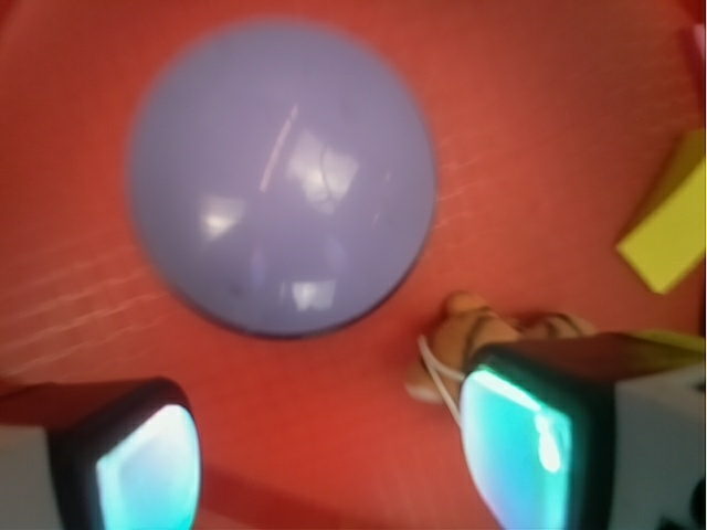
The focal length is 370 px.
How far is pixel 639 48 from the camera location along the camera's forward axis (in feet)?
0.408

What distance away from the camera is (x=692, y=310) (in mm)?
134

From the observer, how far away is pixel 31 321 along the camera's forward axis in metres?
0.114

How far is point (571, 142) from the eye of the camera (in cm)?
12.5

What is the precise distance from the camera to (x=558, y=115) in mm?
124

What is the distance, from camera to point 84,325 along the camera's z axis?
0.116 m

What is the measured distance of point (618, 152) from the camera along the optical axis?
12.7 centimetres

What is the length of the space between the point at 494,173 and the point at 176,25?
0.381 feet

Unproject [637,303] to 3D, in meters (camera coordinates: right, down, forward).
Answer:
(0.116, 0.013, 0.131)

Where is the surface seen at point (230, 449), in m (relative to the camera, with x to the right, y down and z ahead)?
(-0.036, 0.062, 0.123)

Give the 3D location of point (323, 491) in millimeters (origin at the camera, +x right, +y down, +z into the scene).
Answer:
(-5, 79, 127)

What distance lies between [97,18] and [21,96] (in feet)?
0.118

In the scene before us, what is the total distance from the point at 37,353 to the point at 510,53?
19.2 centimetres

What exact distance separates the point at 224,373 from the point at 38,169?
91 millimetres

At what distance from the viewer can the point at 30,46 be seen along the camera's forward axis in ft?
0.350

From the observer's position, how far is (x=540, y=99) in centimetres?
12.3

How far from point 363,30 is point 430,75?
26mm

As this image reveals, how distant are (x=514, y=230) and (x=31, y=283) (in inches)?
6.48
